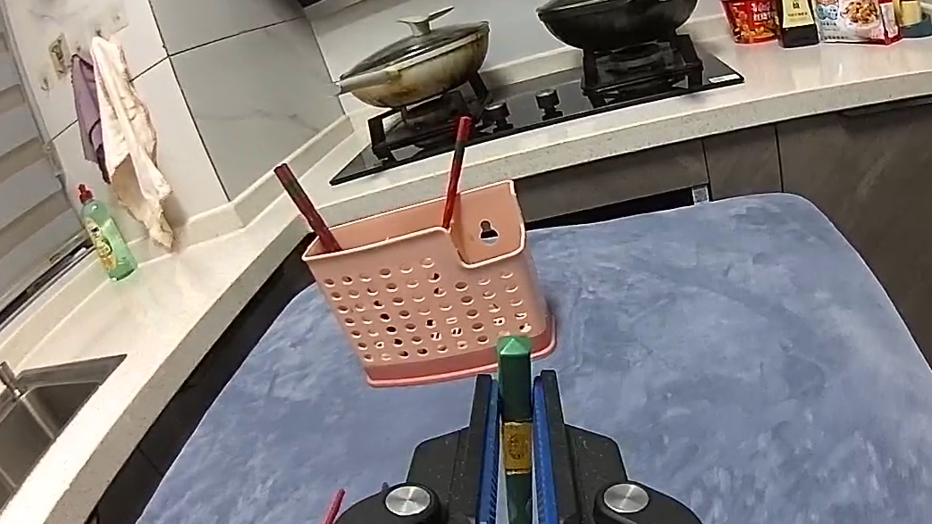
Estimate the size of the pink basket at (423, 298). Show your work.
Actual span ≈ 16.0 cm
Edges: (405, 207), (452, 378)
Span in pixels = sqrt((452 - 405)^2 + (378 - 207)^2) = 177 px
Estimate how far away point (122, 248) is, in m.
0.979
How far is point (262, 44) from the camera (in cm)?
109.5
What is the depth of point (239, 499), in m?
0.412
